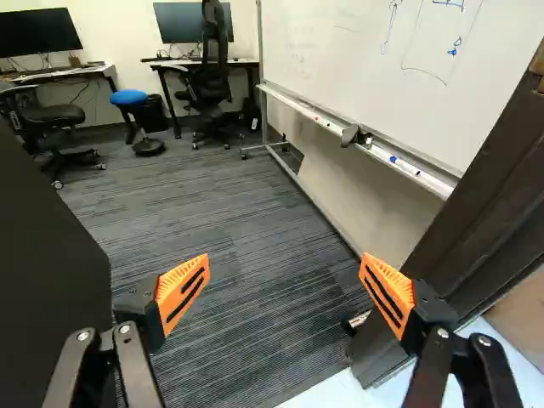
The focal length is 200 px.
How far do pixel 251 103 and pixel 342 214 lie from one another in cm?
238.1

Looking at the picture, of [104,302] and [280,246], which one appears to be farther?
[280,246]

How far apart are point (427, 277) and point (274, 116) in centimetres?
250.5

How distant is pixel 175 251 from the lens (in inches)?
48.34

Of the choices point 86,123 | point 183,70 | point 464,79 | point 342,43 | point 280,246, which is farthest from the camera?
point 86,123

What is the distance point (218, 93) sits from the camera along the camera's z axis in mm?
2117

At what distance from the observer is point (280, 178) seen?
1871 millimetres

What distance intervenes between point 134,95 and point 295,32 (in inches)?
62.41

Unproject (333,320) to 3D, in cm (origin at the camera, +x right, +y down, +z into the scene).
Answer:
(25.0, 49.7, 92.6)

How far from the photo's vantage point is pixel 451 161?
579 millimetres

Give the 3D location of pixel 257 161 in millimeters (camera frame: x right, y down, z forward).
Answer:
(-228, -535, 2122)

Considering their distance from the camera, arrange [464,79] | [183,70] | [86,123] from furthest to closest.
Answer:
[86,123]
[183,70]
[464,79]

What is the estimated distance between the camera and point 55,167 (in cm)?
180.2

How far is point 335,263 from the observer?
116.6cm

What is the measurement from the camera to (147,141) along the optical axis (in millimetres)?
2247

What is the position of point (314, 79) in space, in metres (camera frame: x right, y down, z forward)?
(0.190, -0.717, 1.081)

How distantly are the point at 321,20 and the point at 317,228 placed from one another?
1.105 m

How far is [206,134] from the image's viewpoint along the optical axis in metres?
2.605

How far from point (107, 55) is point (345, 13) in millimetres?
2851

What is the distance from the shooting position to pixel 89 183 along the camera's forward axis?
1770 mm

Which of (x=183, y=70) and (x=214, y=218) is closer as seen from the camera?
(x=214, y=218)

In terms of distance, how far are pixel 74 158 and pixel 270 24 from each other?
221.4 cm

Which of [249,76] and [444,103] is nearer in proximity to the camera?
[444,103]
